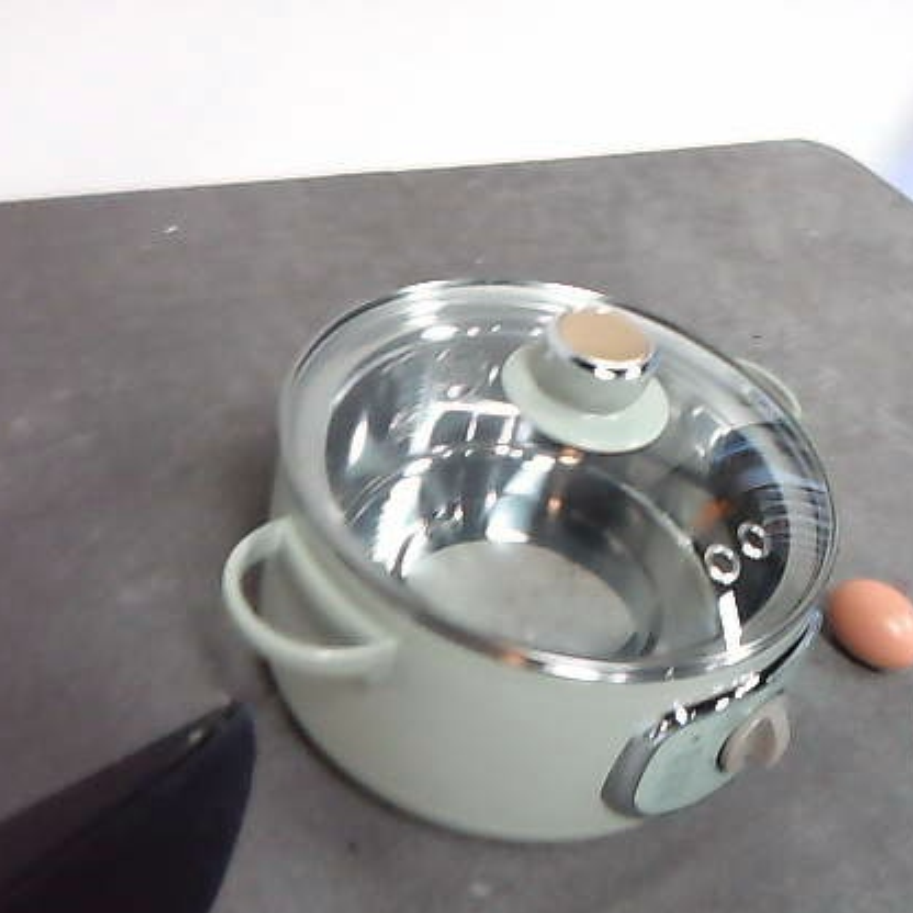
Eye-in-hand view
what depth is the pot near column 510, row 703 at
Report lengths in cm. ~34.6 cm
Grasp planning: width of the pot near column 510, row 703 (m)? ~0.217 m
